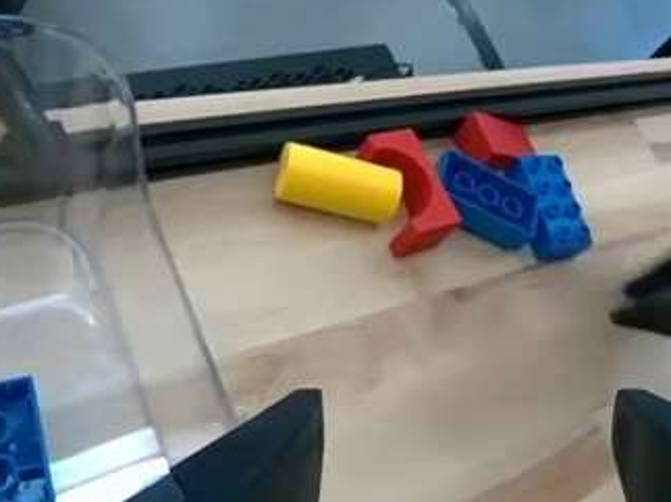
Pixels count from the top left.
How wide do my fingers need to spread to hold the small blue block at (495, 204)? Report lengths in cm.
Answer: 3.8
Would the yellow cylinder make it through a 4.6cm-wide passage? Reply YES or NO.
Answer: YES
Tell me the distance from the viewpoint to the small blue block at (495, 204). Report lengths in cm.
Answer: 38.3
